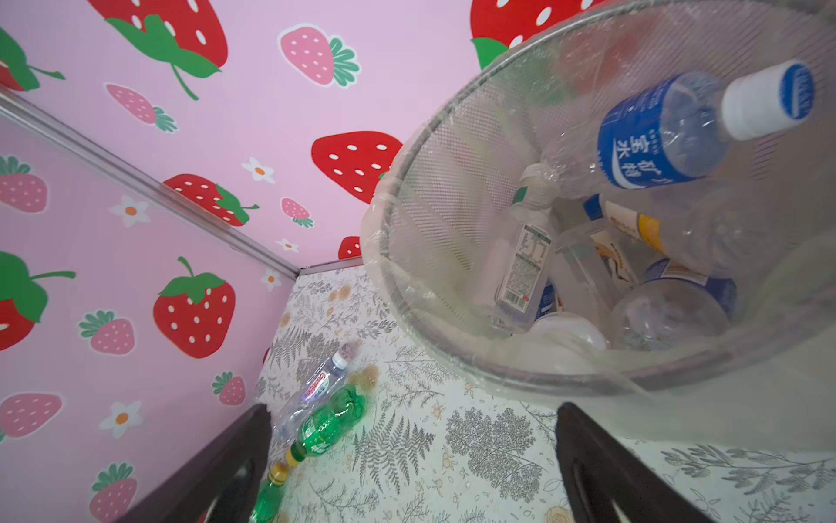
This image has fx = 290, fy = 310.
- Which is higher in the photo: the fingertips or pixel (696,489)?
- In the photo, the fingertips appear higher than pixel (696,489).
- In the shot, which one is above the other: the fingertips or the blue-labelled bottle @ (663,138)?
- The blue-labelled bottle @ (663,138) appears above the fingertips in the shot.
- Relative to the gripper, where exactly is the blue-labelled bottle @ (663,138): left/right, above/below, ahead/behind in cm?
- To get to the blue-labelled bottle @ (663,138): 15.8 centimeters to the right, 6.6 centimeters up and 12.9 centimeters forward.
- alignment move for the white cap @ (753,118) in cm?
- 18.3 centimeters to the right and 7.8 centimeters up.
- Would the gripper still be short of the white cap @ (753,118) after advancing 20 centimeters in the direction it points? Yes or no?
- no
